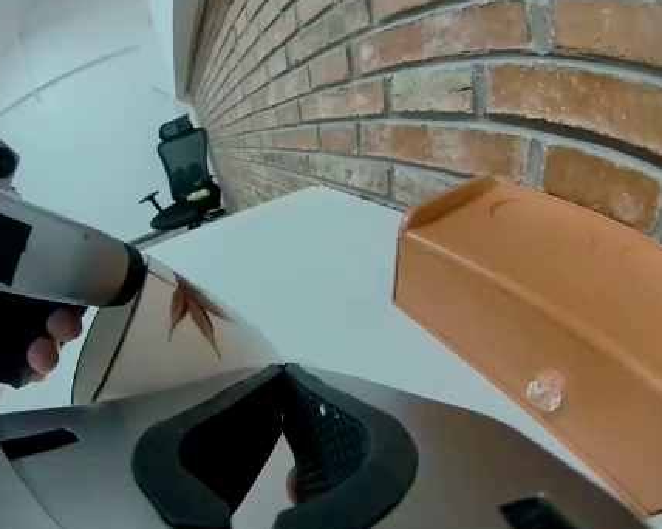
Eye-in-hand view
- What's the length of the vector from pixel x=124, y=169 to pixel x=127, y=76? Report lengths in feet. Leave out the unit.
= 3.2
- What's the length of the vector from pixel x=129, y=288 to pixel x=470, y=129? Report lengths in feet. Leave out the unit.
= 0.9
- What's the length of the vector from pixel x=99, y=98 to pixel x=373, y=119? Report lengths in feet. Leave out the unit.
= 9.2
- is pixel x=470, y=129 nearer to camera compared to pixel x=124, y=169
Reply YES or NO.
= YES
